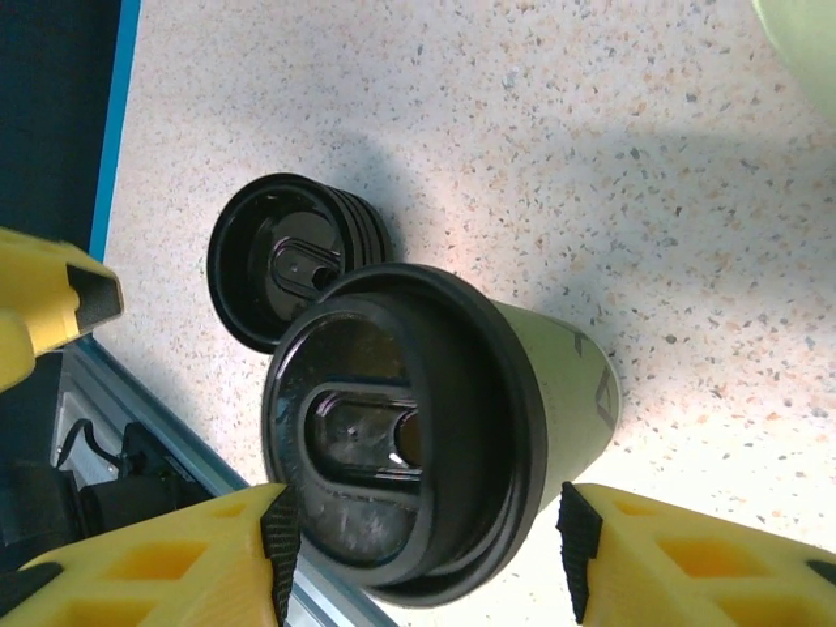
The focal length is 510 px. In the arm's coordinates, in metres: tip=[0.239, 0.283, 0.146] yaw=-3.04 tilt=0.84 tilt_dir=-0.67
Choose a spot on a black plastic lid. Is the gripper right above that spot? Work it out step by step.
Black plastic lid: at (406, 457)
Where the gripper would land: (480, 489)
Gap right in the image ≈ -0.020 m
Gap up in the image ≈ 0.004 m
Image right, in the arm's axes = (cos(yaw), sin(yaw)) = (cos(-3.04), sin(-3.04)) = (-0.995, -0.101)
Image up, in the arm's axes = (-sin(yaw), cos(yaw)) = (0.101, -0.995)
Move = gap right × image right + gap up × image up = -0.020 × (-0.995, -0.101) + 0.004 × (0.101, -0.995) = (0.020, -0.002) m
Target = tip + move = (0.239, 0.283) + (0.020, -0.002) = (0.259, 0.281) m
Distance to move = √(0.020² + (-0.002)²) = 0.02010 m
Lined up (within 0.02 m)? 0.02010 ≥ 0.02, so no
